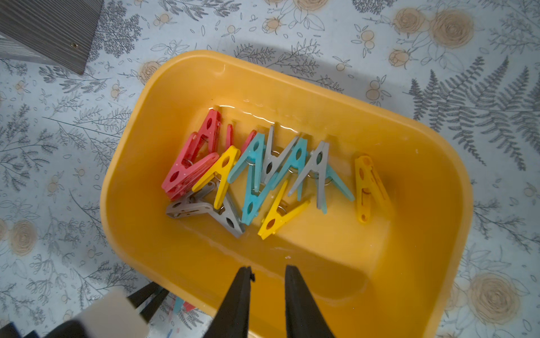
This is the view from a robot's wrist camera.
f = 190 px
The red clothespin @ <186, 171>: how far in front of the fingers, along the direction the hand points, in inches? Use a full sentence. The red clothespin @ <186, 171> lies ahead of the gripper tips, along the gripper axis, by 3.9 in.
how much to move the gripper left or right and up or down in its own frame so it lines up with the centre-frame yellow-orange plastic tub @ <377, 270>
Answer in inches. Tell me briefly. It's 3.9 in right and 2.6 in down.
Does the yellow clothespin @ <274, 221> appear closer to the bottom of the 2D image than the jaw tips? No.
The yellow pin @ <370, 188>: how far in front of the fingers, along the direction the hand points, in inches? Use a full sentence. The yellow pin @ <370, 188> lies ahead of the gripper tips, along the gripper axis, by 3.2 in.
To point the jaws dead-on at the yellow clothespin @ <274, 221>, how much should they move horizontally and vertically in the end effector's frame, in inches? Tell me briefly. Shift 0.2 in right and 1.4 in down.
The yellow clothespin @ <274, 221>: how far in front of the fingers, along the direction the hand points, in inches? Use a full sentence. The yellow clothespin @ <274, 221> lies ahead of the gripper tips, along the gripper axis, by 3.2 in.
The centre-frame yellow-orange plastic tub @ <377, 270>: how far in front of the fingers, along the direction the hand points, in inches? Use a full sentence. The centre-frame yellow-orange plastic tub @ <377, 270> lies ahead of the gripper tips, along the gripper axis, by 2.1 in.
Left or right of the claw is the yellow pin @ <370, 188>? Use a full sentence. To reach the yellow pin @ <370, 188>, the hand has to go right.
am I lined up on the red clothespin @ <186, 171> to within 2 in No
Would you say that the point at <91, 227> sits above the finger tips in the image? Yes.
